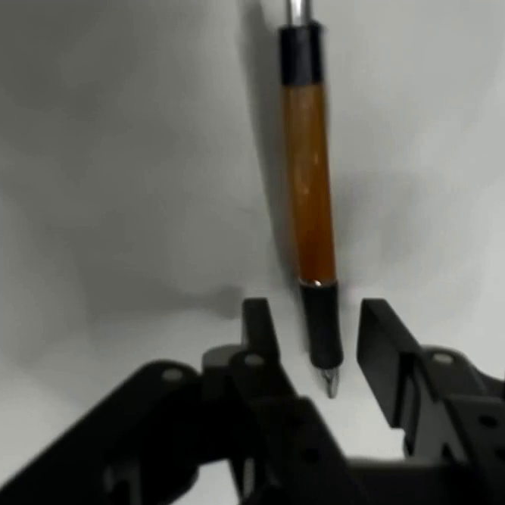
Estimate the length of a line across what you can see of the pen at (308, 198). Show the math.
True size ≈ 1.2 cm
Opposite edges: (288, 200), (330, 197)
Size in the image = √((330 − 288)² + (200 − 197)²) = 42 px
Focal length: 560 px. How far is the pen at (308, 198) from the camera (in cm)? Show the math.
Distance from the camera = focal length × true size / size in the image = 560 × 1.2 / 42 = 16.0 cm
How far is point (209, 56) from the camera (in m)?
0.156
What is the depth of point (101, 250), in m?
0.175
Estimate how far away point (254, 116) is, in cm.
16.5
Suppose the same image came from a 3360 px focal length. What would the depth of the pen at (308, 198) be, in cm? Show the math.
Distance from the camera = focal length × true size / size in the image = 3360 × 1.2 / 42 = 96.0 cm
